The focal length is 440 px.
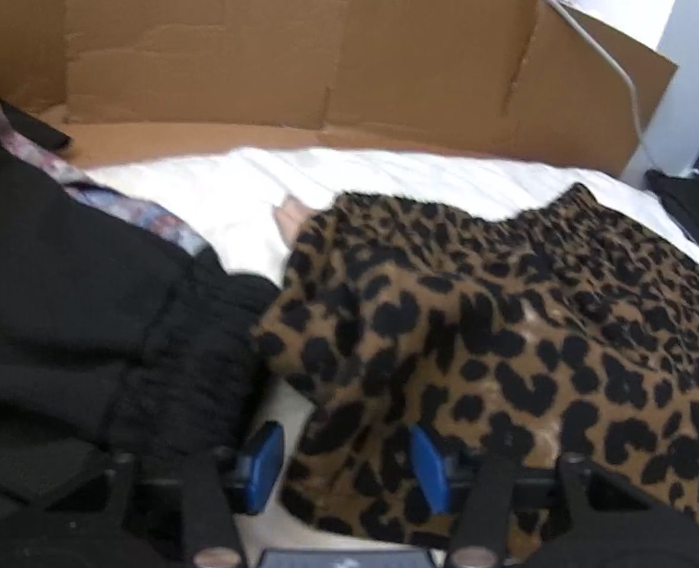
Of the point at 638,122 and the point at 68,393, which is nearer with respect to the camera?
the point at 68,393

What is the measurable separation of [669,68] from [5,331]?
67.1cm

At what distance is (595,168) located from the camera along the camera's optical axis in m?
0.537

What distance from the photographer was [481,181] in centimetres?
40.4

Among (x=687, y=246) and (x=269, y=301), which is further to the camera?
(x=687, y=246)

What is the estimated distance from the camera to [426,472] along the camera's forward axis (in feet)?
0.361

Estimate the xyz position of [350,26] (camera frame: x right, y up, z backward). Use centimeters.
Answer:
(0.1, 26.3, -39.1)

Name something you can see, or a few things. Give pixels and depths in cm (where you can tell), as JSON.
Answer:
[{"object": "leopard skirt", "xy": [556, 337]}, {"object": "white bed", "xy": [244, 188], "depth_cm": 30.3}]

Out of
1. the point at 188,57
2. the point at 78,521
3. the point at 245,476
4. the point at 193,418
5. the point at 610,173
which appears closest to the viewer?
the point at 78,521

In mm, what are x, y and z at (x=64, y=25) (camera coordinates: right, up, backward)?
(-275, 263, -304)

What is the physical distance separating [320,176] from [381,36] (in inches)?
7.43

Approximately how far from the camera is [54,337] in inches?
4.95

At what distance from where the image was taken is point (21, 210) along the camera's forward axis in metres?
0.172

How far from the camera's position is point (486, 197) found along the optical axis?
1.247 ft

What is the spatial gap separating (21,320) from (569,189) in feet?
1.321

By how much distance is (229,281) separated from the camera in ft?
0.551

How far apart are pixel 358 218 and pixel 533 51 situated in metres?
0.361

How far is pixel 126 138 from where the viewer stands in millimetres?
375
